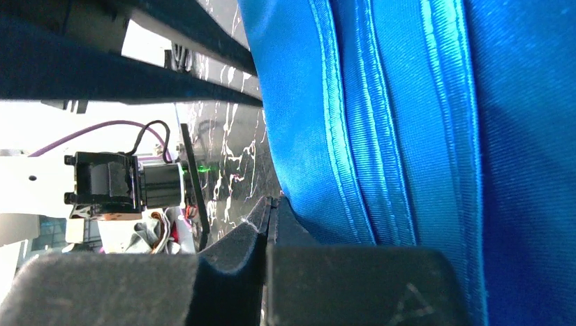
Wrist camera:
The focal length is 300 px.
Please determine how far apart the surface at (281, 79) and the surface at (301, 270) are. About 11 centimeters.
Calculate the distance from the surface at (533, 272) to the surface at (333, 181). Estimated: 6 centimeters.
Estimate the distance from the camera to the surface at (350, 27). About 9 centimeters.
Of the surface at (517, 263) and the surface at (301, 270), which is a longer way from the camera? My answer is the surface at (517, 263).
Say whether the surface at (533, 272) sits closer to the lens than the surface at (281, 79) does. yes
